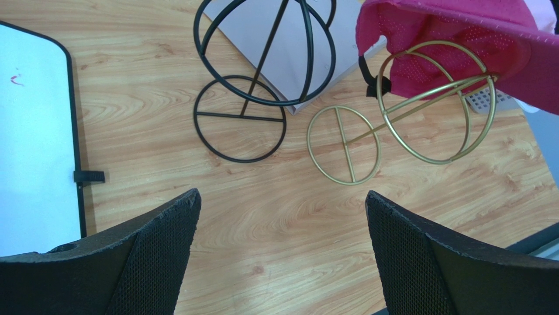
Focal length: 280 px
what is distance of the surface at [196, 77] to the camera
Measure in centimetres. Just the number.
=> 43.3
what is distance of the surface at [193, 48] to the camera
Measure in centimetres. Just the number.
=> 44.4
what is distance of the magenta cap seen at [460, 32] to the camera
Measure in centimetres. Just the number.
=> 26.5
what is distance of the surface at [465, 68] to the camera
Measure in centimetres. Just the number.
=> 29.2
what is distance of the surface at [468, 285] to the camera
Measure in centimetres. Just the number.
=> 6.6
what is distance of the surface at [457, 133] to the camera
Measure in centimetres. Just the number.
=> 60.4
